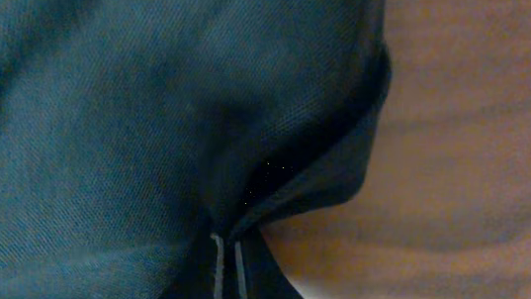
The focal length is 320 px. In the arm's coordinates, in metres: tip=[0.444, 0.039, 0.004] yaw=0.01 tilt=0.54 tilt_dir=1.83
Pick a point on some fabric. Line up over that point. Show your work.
Fabric: pixel (151, 80)
Where the gripper would land: (231, 229)
Error right in the picture: about -0.029 m
Error up in the picture: about 0.051 m
Picture right, in the arm's axes = (cos(yaw), sin(yaw)) = (cos(0.01), sin(0.01)) = (1.000, 0.010)
Picture up, in the arm's axes = (-sin(yaw), cos(yaw)) = (-0.010, 1.000)
Move = error right * picture right + error up * picture up = -0.029 * (1.000, 0.010) + 0.051 * (-0.010, 1.000) = (-0.030, 0.051) m
Goal = tip + move = (0.444, 0.039) + (-0.030, 0.051) = (0.414, 0.090) m
Length of the move = sqrt((-0.030)^2 + 0.051^2) = 0.059 m
Already lined up (within 0.02 m)? 0.059 >= 0.02, so no
